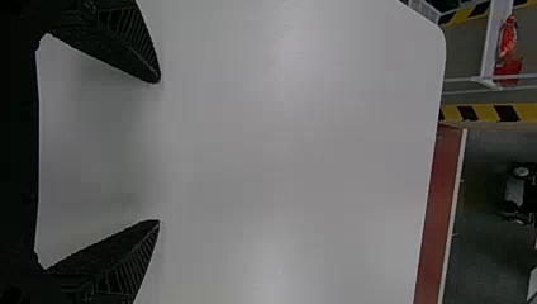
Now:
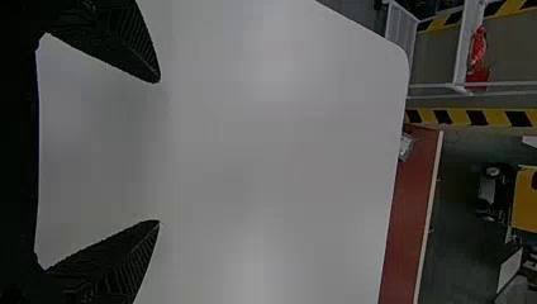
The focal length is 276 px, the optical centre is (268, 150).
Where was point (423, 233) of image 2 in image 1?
[447, 237]
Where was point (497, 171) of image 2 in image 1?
[526, 171]
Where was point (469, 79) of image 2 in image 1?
[498, 71]
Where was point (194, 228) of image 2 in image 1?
[212, 221]
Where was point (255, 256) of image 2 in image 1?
[281, 255]
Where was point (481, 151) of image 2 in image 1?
[508, 151]
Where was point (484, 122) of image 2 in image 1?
[515, 117]
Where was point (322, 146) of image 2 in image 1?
[354, 131]
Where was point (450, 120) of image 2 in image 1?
[476, 117]
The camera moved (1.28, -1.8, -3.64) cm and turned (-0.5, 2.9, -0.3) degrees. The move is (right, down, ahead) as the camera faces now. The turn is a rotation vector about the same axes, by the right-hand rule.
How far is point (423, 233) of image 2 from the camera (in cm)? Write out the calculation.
In image 1: (447, 237)
Lens distortion: small
Without the rotation = (447, 237) rotated by (0.5, -2.9, 0.3) degrees = (427, 233)
Parallax in x = 427 − 423 = 4 px, too small to triangulate
Depth by eye ≈ 259.0 cm
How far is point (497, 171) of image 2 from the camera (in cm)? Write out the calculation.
In image 1: (526, 171)
Lens distortion: small
Without the rotation = (526, 171) rotated by (0.5, -2.9, 0.3) degrees = (501, 169)
Parallax in x = 501 − 497 = 4 px, too small to triangulate
Depth by eye ≈ 348.7 cm
